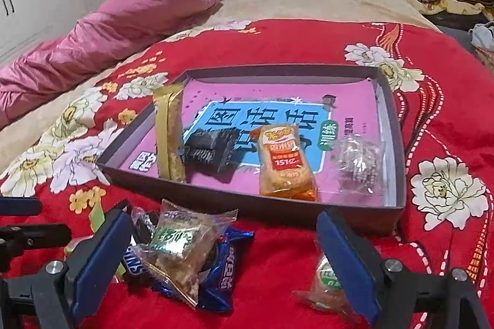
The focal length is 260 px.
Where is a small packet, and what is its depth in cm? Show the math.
Location: (286, 176)
Opposite edges: (260, 168), (307, 160)
Apparent span = √((307 − 260)² + (168 − 160)²) = 48 px
Actual span ≈ 4.0 cm
Distance from the camera = focal length × actual span / apparent span = 260 × 4.0 / 48 = 21.7 cm
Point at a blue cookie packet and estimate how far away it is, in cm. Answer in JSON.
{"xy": [218, 275], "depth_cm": 16.6}
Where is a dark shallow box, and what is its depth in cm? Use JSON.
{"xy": [373, 219], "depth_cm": 15.7}
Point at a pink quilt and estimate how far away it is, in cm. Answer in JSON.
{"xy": [154, 7], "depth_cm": 76.8}
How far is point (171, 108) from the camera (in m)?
0.248
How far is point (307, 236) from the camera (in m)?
0.177
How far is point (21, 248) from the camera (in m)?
0.119
